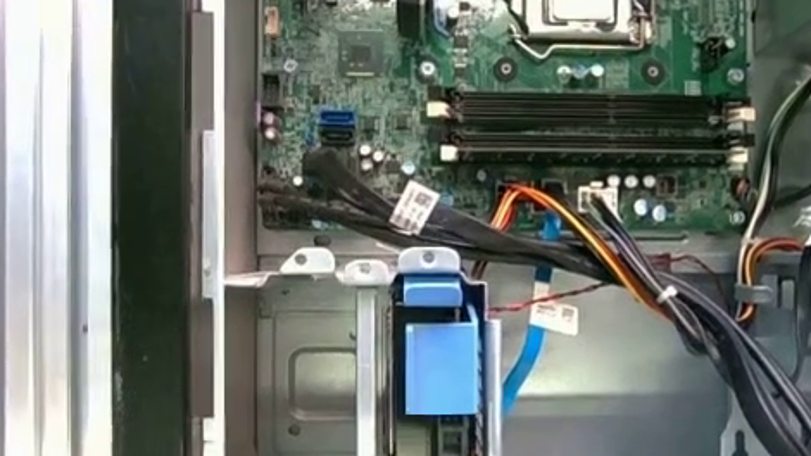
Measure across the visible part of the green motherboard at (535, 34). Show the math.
True size ≈ 24.1 cm
Opposite edges: (264, 34), (746, 34)
Apparent size = 746 − 264 = 482 px
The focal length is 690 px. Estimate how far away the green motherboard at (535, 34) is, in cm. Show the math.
Distance = focal length × true size ÷ apparent size = 690 × 24.1 ÷ 482 = 34.5 cm
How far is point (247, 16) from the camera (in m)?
0.32
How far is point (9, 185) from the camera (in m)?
0.34
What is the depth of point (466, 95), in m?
0.33
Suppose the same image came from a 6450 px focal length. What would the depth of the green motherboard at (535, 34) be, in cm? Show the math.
Distance = focal length × true size ÷ apparent size = 6450 × 24.1 ÷ 482 = 322.5 cm
